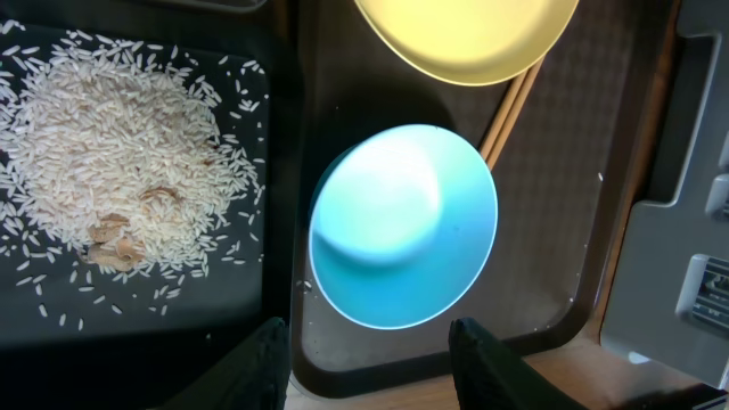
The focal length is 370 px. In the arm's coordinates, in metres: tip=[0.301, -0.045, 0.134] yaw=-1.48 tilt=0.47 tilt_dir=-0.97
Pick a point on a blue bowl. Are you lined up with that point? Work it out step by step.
Blue bowl: pixel (403, 223)
Spot straight below the gripper: (271, 214)
Gap right in the image ≈ 0.089 m
Gap up in the image ≈ -0.016 m
Image right, in the arm's axes = (cos(yaw), sin(yaw)) = (cos(-1.48), sin(-1.48)) = (0.091, -0.996)
Image up, in the arm's axes = (-sin(yaw), cos(yaw)) = (0.996, 0.091)
Move = gap right × image right + gap up × image up = 0.089 × (0.091, -0.996) + (-0.016) × (0.996, 0.091) = (-0.008, -0.090) m
Target = tip + move = (0.301, -0.045) + (-0.008, -0.090) = (0.293, -0.135) m
Length of the move = √((-0.008)² + (-0.090)²) = 0.090 m
Lined up (within 0.02 m)? 0.090 ≥ 0.02, so no
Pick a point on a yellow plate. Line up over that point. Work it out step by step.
Yellow plate: pixel (472, 41)
Spot straight below the gripper: (271, 214)
Gap right in the image ≈ 0.135 m
Gap up in the image ≈ 0.105 m
Image right, in the arm's axes = (cos(yaw), sin(yaw)) = (cos(-1.48), sin(-1.48)) = (0.091, -0.996)
Image up, in the arm's axes = (-sin(yaw), cos(yaw)) = (0.996, 0.091)
Move = gap right × image right + gap up × image up = 0.135 × (0.091, -0.996) + 0.105 × (0.996, 0.091) = (0.117, -0.125) m
Target = tip + move = (0.301, -0.045) + (0.117, -0.125) = (0.418, -0.170) m
Length of the move = √(0.117² + (-0.125)²) = 0.171 m
Lined up already (within 0.02 m)? 0.171 ≥ 0.02, so no
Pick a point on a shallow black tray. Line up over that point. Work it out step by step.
Shallow black tray: pixel (560, 172)
Spot straight below the gripper: (271, 214)
Gap right in the image ≈ 0.241 m
Gap up in the image ≈ 0.012 m
Image right, in the arm's axes = (cos(yaw), sin(yaw)) = (cos(-1.48), sin(-1.48)) = (0.091, -0.996)
Image up, in the arm's axes = (-sin(yaw), cos(yaw)) = (0.996, 0.091)
Move = gap right × image right + gap up × image up = 0.241 × (0.091, -0.996) + 0.012 × (0.996, 0.091) = (0.034, -0.239) m
Target = tip + move = (0.301, -0.045) + (0.034, -0.239) = (0.335, -0.284) m
Length of the move = √(0.034² + (-0.239)²) = 0.241 m
Lined up already (within 0.02 m)? 0.241 ≥ 0.02, so no
